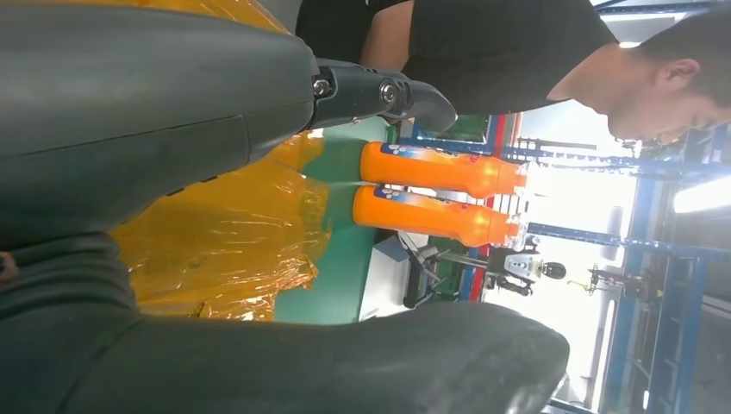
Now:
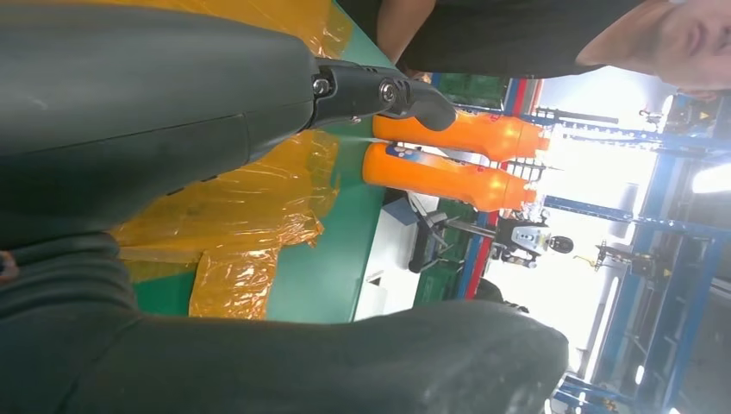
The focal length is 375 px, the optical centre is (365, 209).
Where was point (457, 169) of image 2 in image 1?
[442, 207]
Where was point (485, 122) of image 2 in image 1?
[466, 163]
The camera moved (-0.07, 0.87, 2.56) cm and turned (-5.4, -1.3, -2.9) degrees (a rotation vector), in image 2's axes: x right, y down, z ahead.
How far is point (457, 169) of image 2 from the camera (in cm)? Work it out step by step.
Match in image 1: (442, 207)
Lens distortion: small
With the camera's turn undone = (442, 207) rotated by (5.4, 1.3, 2.9) degrees = (452, 176)
Parallax in y = 176 − 169 = 7 px, too small to triangulate
Depth ≈ 57.9 cm
